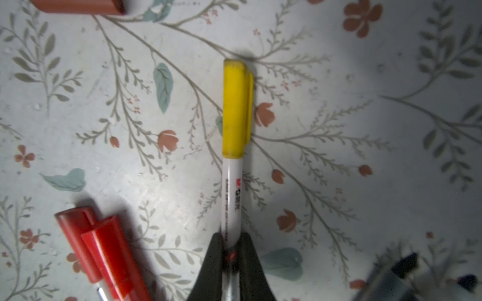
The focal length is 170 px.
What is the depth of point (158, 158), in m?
0.094
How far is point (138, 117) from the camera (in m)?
0.092
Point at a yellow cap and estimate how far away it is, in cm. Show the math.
Position in the image: (238, 76)
Opposite edges: (223, 108), (252, 109)
Span in pixels = sqrt((252 - 223)^2 + (109 - 108)^2) = 29 px
Real span ≈ 1.4 cm
Depth = focal length * real span / span in pixels = 170 * 1.4 / 29 = 8.2 cm
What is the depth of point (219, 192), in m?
0.094
